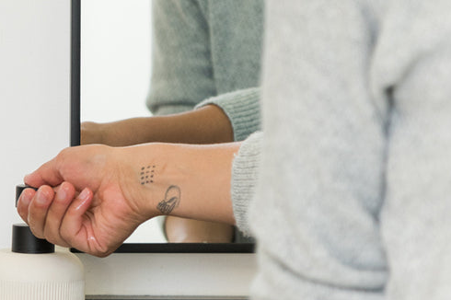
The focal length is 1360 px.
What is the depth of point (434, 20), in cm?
65.2
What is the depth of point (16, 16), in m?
1.123
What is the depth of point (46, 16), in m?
1.124
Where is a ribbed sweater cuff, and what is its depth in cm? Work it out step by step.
Pixel: (245, 179)
Endpoints: (239, 229), (252, 134)
Span in pixels = √((252 − 239)² + (229 − 134)²) = 96 px
True span ≈ 6.7 cm
Depth = focal length × true span / span in pixels = 1360 × 6.7 / 96 = 94.9 cm
